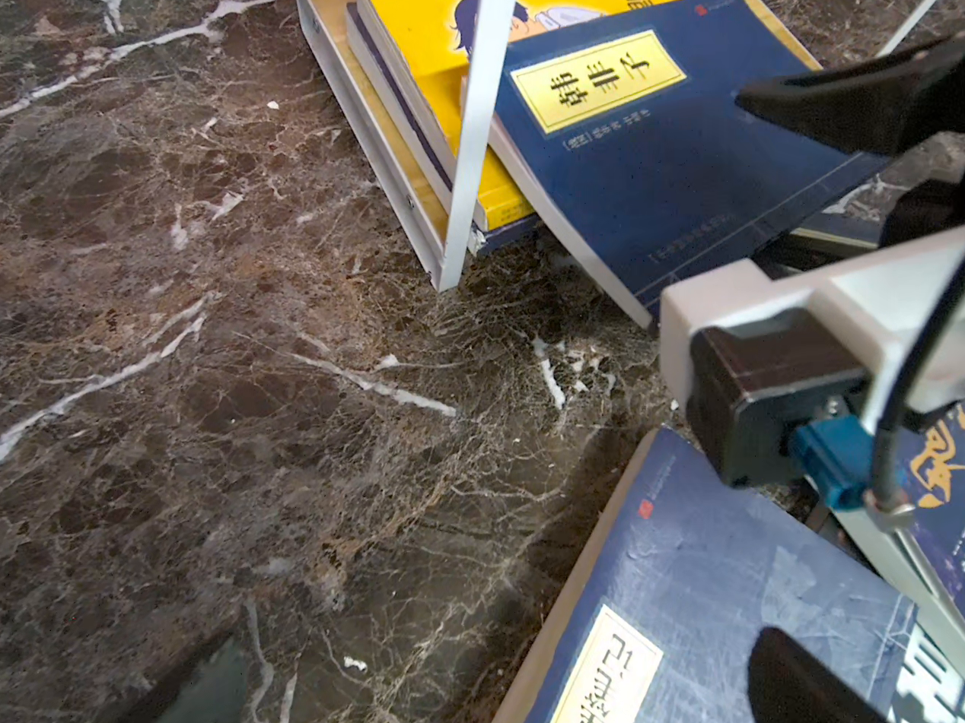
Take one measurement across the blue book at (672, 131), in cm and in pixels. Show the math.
True size ~ 13.6 cm
Edges: (595, 19), (756, 252)
Apparent size = sqrt((756 - 595)**2 + (252 - 19)**2) = 283 px
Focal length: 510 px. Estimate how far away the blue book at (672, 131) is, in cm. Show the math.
Distance from the camera = focal length * true size / apparent size = 510 * 13.6 / 283 = 24.5 cm
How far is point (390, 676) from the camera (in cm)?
20.9
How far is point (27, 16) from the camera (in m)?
0.31
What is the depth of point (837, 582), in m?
0.22
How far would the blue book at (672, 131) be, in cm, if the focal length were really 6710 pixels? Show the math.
Distance from the camera = focal length * true size / apparent size = 6710 * 13.6 / 283 = 322.5 cm
